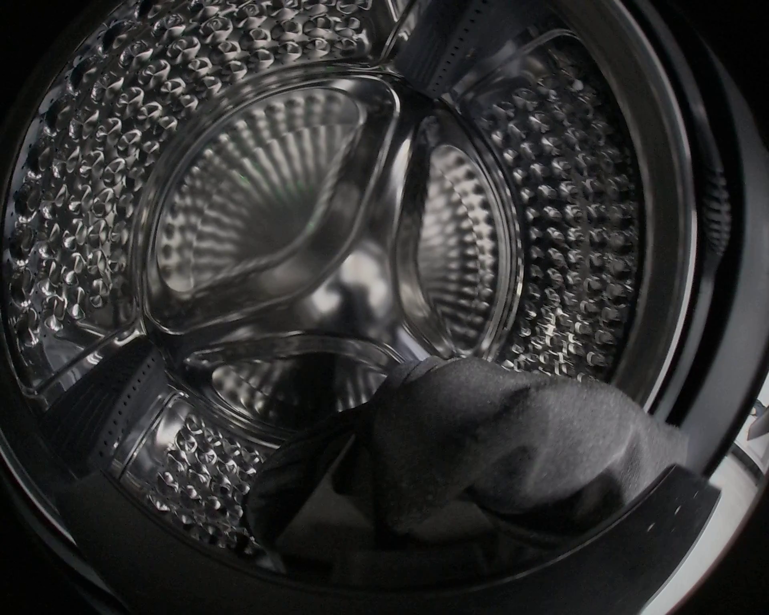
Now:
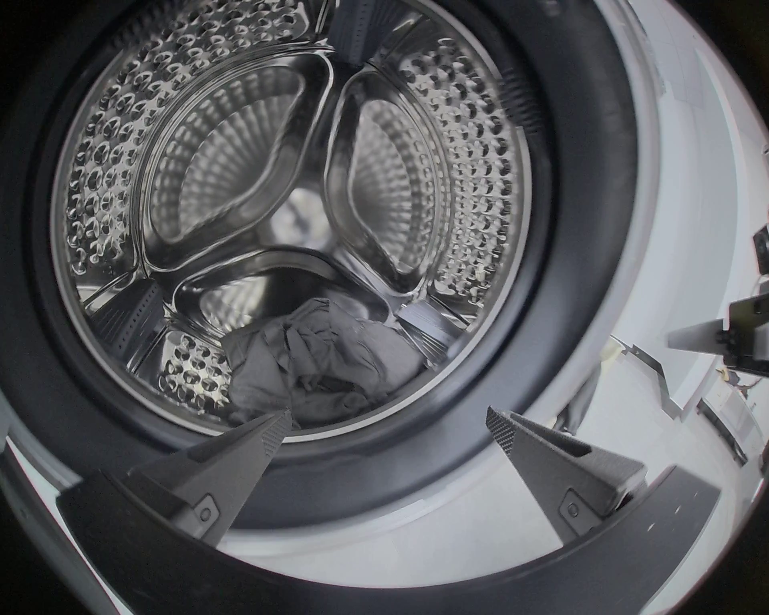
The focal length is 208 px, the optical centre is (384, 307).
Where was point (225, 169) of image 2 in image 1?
[257, 211]
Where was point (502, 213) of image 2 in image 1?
[594, 296]
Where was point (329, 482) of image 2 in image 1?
out of view
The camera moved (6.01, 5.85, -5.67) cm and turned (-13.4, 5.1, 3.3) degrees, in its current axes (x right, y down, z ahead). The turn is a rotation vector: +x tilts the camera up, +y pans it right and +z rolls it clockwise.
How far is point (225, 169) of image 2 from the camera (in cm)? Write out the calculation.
Match in image 1: (257, 211)
Lens distortion: too large to triangulate
Depth by eye: about 19.2 cm
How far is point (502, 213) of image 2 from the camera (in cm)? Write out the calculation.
Match in image 1: (594, 296)
Lens distortion: too large to triangulate
Depth by eye: about 23.7 cm
